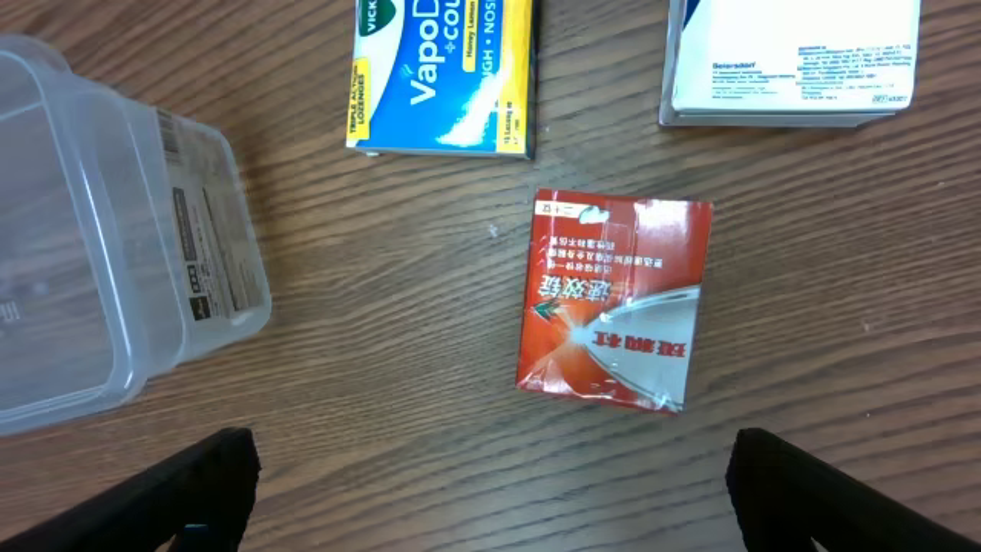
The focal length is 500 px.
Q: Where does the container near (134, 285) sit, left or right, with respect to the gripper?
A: Left, I think.
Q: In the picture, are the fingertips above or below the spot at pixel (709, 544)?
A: In the picture, the fingertips are above the spot at pixel (709, 544).
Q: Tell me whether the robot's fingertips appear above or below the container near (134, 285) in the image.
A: In the image, the robot's fingertips are below the container near (134, 285).
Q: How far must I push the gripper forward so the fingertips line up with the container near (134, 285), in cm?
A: 7.9 centimeters from the fingertips.
